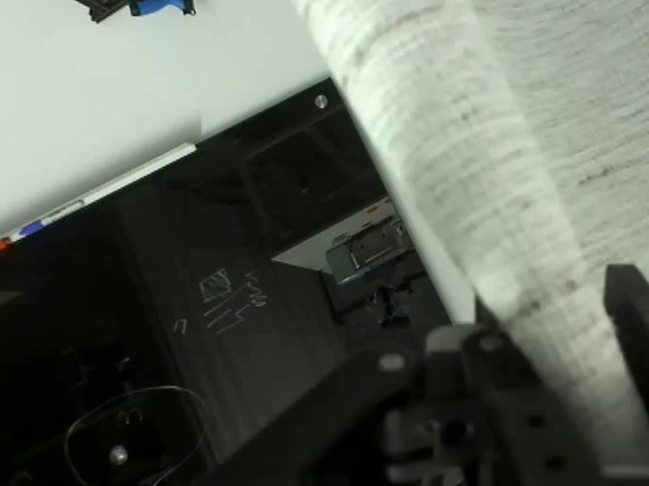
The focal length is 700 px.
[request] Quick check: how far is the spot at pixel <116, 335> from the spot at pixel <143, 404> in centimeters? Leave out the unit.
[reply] 25
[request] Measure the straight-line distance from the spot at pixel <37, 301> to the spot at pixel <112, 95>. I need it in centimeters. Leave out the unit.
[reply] 52
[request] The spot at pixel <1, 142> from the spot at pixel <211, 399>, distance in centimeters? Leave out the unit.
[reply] 70
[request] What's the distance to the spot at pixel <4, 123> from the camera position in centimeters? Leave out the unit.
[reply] 157
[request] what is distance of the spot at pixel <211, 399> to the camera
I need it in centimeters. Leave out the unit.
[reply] 146
